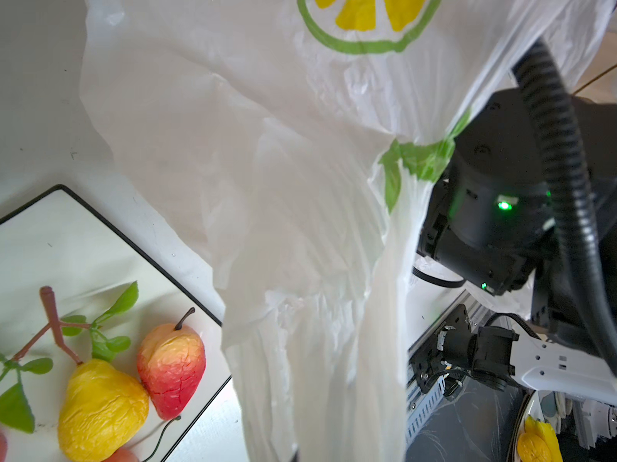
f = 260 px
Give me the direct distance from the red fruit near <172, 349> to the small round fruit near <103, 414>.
The distance is about 5.3 centimeters.
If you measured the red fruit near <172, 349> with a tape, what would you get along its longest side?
Around 6.8 centimeters long.
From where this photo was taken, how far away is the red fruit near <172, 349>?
20.7 centimeters from the camera.
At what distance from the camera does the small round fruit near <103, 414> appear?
18.2 centimeters.
